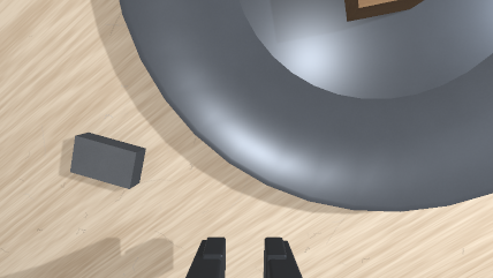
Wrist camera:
<question>How much distance separates the camera from the plate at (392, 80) (cm)?</question>
<answer>17.4 centimetres</answer>
<question>How much distance separates the camera from the block at (107, 159) (cm)?</question>
<answer>19.0 centimetres</answer>
<question>How much distance separates the camera from pixel (172, 164) (cm)?</question>
<answer>20.0 centimetres</answer>
<question>If I wanted my jaws lined up with the plate, how far would I slide sideways (cm)?</question>
<answer>right: 7.5 centimetres</answer>
<question>how far is the block at (107, 159) off the gripper centerline, left or right (cm)?</question>
<answer>left: 7.7 centimetres</answer>
<question>What translation, sideways and vertical only, points the jaws at pixel (172, 164) (cm)?</question>
<answer>left: 4.3 centimetres, then up: 2.3 centimetres</answer>
